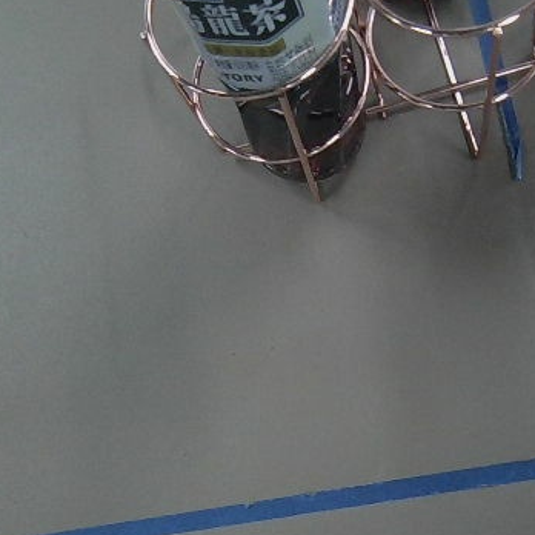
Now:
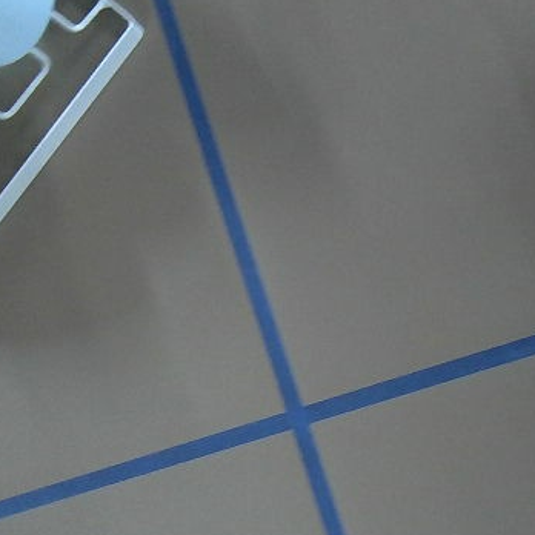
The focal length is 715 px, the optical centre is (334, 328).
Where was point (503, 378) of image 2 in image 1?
out of view
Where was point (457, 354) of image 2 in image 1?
out of view
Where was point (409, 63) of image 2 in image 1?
[16, 254]
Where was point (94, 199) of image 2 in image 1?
out of view
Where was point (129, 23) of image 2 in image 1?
out of view
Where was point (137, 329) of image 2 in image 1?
out of view
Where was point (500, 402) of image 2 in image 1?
out of view
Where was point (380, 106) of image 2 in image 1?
out of view
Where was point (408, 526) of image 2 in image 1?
out of view
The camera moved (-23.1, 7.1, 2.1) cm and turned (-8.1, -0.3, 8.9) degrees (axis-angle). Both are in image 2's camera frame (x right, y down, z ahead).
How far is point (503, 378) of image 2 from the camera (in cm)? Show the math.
In image 1: out of view, so can't triangulate
Depth by eye ≈ 36.8 cm
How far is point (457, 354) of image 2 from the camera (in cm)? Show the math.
In image 1: out of view, so can't triangulate
Depth by eye ≈ 37.3 cm
